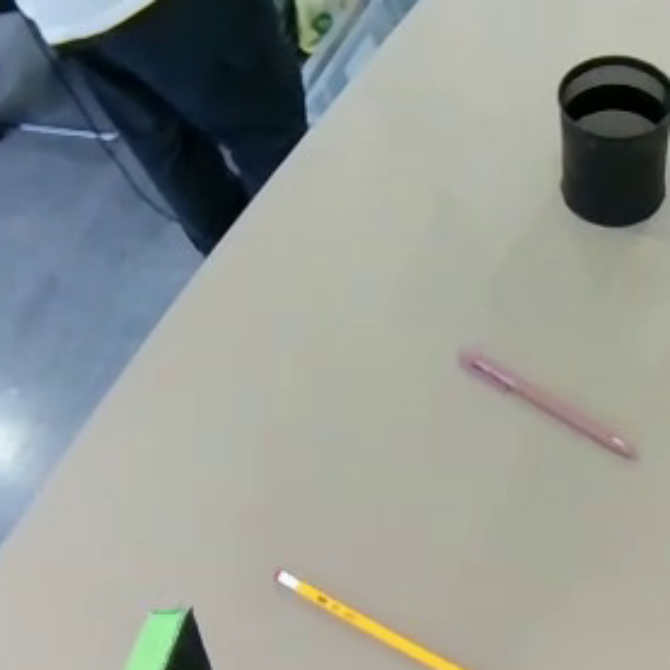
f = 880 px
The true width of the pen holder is 7.5 cm.
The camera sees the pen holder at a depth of 62.8 cm.
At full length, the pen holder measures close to 12.7 cm.
